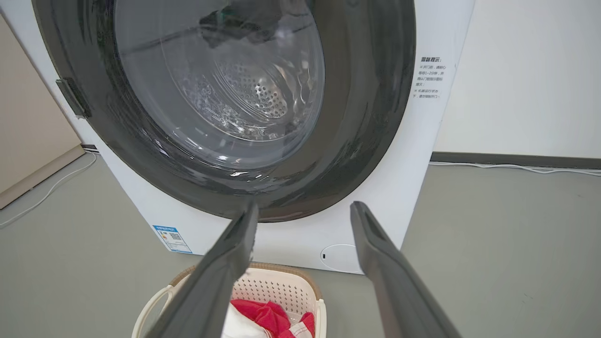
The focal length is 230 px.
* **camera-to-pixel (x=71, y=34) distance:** 28.0cm.
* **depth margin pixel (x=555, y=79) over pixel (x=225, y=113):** 25.5cm.
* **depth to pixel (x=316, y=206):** 36.9cm.
